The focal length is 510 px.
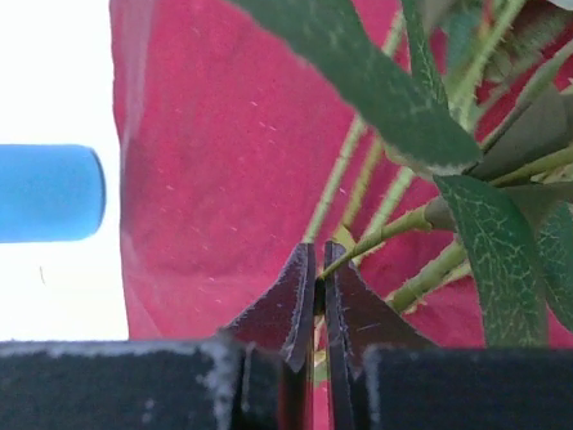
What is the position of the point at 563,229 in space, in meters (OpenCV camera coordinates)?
(0.078, 0.004, 0.135)

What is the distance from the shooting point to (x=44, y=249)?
2.067ft

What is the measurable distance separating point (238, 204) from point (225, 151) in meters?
0.038

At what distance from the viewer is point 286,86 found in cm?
30.3

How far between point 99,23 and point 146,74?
13.5 centimetres

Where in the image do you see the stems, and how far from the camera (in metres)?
(362,188), 0.263 metres

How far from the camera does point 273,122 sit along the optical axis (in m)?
0.314

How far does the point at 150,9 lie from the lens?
0.384 metres

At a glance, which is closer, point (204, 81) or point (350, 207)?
point (350, 207)

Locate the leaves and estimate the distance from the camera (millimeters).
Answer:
(492, 236), 107 millimeters

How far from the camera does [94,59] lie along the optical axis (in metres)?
0.503

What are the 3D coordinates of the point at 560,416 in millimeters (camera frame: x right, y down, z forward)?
(17, 13, 30)

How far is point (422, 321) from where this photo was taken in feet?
0.808

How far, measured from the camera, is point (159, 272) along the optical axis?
0.426 metres

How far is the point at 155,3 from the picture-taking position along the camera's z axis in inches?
14.85

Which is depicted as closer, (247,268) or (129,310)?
(247,268)

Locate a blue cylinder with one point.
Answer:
(4,193)

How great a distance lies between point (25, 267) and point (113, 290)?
0.254 metres

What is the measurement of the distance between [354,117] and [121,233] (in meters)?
0.284
